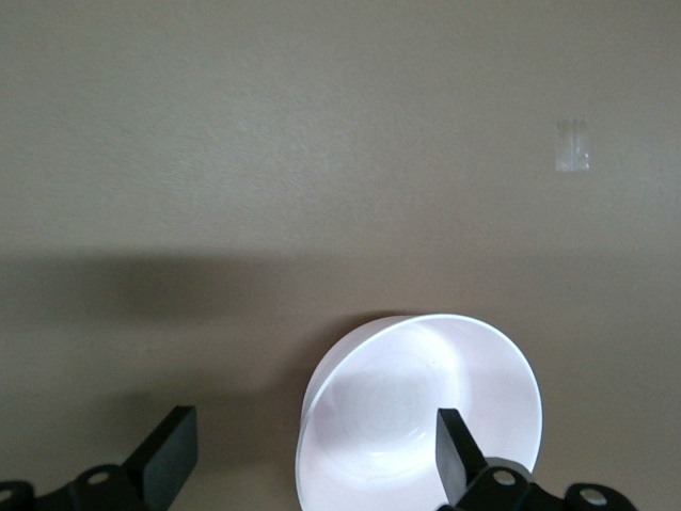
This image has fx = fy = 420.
* **3D dist the spot at pixel (407, 154) to the spot at pixel (661, 490):** 30.0 cm.
* **farther object (the spot at pixel (407, 154) | the spot at pixel (181, 73)):** The spot at pixel (407, 154).
* **the spot at pixel (62, 378)-to-spot at pixel (661, 490) depth gap:** 10.8 cm.
* **the spot at pixel (484, 254) depth value:** 23.0 cm.
* **dist the spot at pixel (484, 254) to the spot at pixel (429, 226):** 3.8 cm.
* **camera-to-spot at pixel (429, 226) distance:** 22.0 cm.
